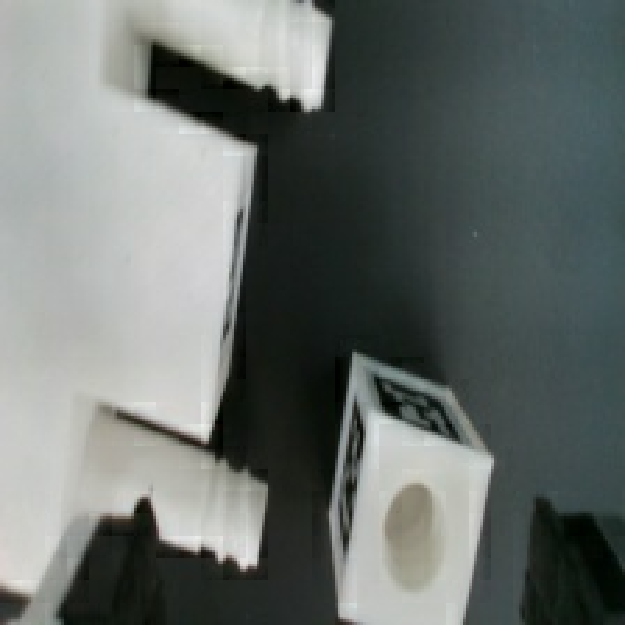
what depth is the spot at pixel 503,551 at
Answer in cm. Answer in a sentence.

It's 14.5 cm away.

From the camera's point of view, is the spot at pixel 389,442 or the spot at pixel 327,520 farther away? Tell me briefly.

Looks like the spot at pixel 327,520.

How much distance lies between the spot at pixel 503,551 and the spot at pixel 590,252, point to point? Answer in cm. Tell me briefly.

Just about 6.0 cm.

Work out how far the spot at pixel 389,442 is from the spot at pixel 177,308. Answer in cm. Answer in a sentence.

They're about 5.2 cm apart.

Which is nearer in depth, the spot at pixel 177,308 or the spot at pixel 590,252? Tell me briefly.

Going with the spot at pixel 177,308.

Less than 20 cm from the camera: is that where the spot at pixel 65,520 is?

yes

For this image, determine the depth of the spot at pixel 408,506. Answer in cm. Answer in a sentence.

It's roughly 11.7 cm from the lens.

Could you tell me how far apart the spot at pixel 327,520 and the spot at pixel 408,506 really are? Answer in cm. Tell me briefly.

3.2 cm

